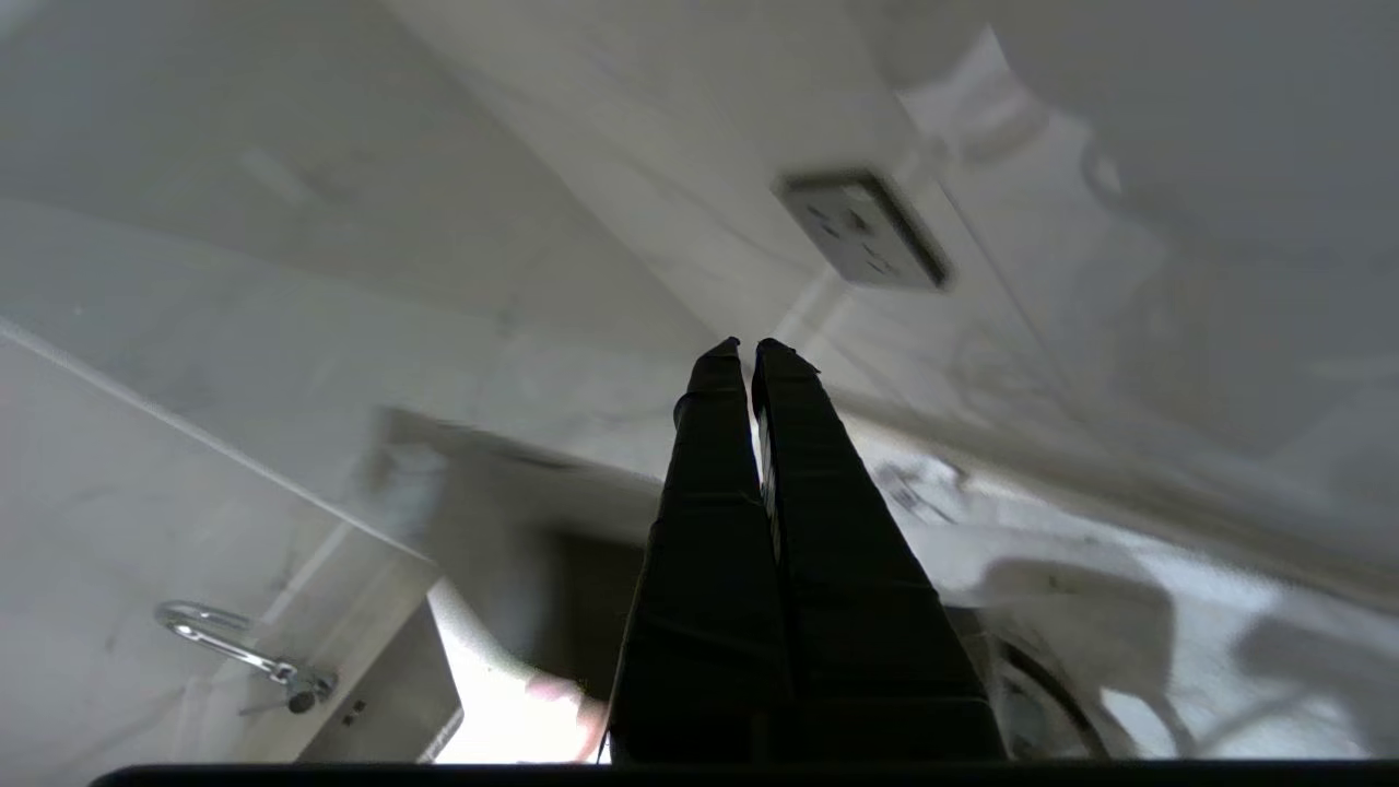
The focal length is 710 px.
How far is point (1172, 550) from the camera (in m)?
0.453
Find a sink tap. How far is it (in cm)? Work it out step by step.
Location: (191, 619)
Edges: (169, 601), (324, 699)
Size in pixels = √((324 − 169)² + (699 − 601)²) = 183 px
True size ≈ 33.6 cm
Distance from the camera = focal length × true size / size in pixels = 710 × 33.6 / 183 = 130.4 cm
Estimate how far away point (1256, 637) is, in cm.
40.7
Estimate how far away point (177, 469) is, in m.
1.213
